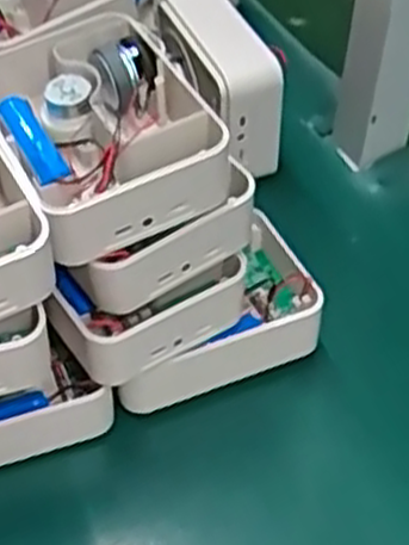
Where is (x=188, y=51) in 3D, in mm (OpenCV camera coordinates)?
(-11, -154, 633)

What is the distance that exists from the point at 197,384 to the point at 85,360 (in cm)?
8.3

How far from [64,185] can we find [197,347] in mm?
127

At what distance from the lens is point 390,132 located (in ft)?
2.13

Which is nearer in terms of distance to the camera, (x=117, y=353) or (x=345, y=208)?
(x=117, y=353)

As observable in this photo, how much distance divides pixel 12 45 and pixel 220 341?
0.20 m

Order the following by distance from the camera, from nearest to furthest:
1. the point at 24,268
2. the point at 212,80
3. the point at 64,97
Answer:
the point at 24,268 < the point at 64,97 < the point at 212,80

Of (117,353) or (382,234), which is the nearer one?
(117,353)

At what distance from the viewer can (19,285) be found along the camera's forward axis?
15.55 inches

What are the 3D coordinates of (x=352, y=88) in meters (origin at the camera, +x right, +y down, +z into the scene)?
(0.101, -0.126, 0.634)

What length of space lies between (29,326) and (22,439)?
0.09 m

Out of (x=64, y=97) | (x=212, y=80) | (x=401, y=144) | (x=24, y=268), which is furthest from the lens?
(x=401, y=144)

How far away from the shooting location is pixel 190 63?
638mm

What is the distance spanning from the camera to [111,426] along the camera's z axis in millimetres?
513

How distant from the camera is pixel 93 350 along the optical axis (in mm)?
454

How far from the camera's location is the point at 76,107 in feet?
1.50

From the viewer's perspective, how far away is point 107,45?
1.564 feet

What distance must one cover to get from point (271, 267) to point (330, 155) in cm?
12.9

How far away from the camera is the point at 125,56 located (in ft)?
1.54

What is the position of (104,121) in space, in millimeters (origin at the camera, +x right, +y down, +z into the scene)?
(-48, -73, 436)

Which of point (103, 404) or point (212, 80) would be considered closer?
point (103, 404)

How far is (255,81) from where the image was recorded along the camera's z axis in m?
0.59

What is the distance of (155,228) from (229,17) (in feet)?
0.75
